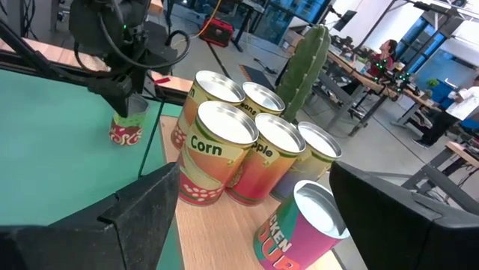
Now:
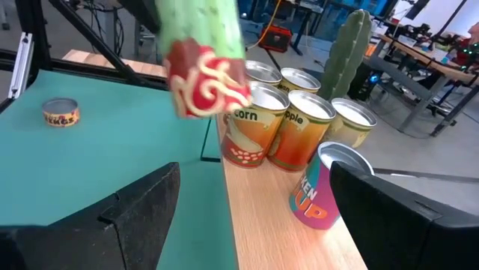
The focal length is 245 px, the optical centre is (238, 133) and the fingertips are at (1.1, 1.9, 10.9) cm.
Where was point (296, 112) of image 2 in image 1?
[265, 143]
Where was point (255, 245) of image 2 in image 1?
out of view
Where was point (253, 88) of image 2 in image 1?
[216, 110]
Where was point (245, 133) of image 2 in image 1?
[203, 169]
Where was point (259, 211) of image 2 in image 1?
[219, 263]
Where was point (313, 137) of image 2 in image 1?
[280, 169]
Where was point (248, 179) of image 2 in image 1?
[203, 220]
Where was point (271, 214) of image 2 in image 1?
[232, 263]
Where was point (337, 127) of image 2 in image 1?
[305, 157]
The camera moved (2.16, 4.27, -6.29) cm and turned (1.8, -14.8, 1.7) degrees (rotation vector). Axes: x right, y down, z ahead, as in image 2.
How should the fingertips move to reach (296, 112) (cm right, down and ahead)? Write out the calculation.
In image 1: (265, 143)
Lens distortion: small
Corrected for the turn = (265, 143) rotated by (-1.8, 14.8, -1.7) degrees = (333, 150)
Shift in y = 150 - 112 = 38 px
Pixels from centre = 150 - 133 = 17 px
Depth = (focal length · move down - pixels from centre · move ahead) / shift = (245 · 4.27 - 17 · (-6.29)) / 38 = (1046.15 - (-106.93)) / 38 = 1153.08 / 38 = 30.3 cm
Right of the camera = (x - centre x) · depth / focal length = (296 - 238) · 30.3 / 245 = 7.2 cm
Down from the camera = (y - centre y) · depth / focal length = (112 - 133) · 30.3 / 245 = -2.6 cm
From the fingertips = (right, down, depth) - fingertips = (7.2, -2.6, 30.3) - (1.1, 1.9, 10.9) = (6.1, -4.5, 19.4) cm
Is that point where the fingertips would close? no
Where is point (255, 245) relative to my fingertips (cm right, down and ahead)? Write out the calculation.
In image 1: out of view, so can't triangulate
Depth by eye ≈ 25.0 cm
Right of the camera ≈ 1.8 cm
Down from the camera ≈ 11.6 cm
From the fingertips = (right, down, depth) - fingertips = (1.8, 11.6, 25.0) - (1.1, 1.9, 10.9) = (0.7, 9.7, 14.1) cm
Is that point where the fingertips would close? no
